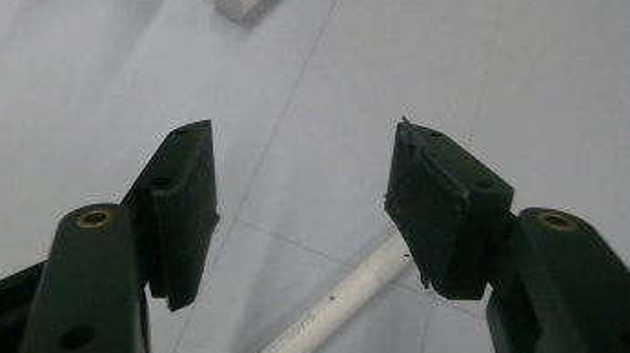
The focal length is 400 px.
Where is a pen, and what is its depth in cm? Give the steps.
Pixel: (319, 322)
Endpoints: (296, 320), (319, 347)
Apparent size = √((319 − 296)² + (347 − 320)²) = 35 px
True size ≈ 1.4 cm
Depth = focal length × true size ÷ apparent size = 400 × 1.4 ÷ 35 = 16.0 cm
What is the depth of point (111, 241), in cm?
7.1
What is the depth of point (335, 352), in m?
0.16
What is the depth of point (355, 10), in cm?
22.4
